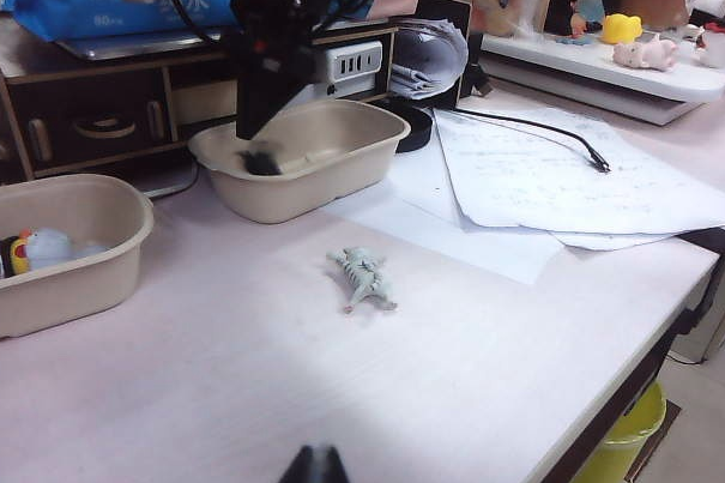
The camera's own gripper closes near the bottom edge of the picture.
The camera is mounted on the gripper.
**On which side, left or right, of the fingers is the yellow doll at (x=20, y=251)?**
left

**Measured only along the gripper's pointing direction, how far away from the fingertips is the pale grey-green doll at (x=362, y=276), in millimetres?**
234 millimetres

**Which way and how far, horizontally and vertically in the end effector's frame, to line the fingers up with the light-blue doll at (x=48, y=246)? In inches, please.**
7.2 inches to the left / 3.0 inches down

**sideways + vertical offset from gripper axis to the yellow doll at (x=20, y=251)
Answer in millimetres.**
196 millimetres to the left / 75 millimetres down

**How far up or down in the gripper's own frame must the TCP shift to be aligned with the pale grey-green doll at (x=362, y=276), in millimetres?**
107 millimetres down

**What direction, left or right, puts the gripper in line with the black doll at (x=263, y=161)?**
left

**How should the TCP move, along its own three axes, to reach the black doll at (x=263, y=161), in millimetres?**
94 millimetres to the left / 89 millimetres down / 398 millimetres forward

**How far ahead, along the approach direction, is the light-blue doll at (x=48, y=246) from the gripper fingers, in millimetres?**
213 millimetres

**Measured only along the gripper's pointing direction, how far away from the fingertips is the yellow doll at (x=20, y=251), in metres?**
0.208 metres

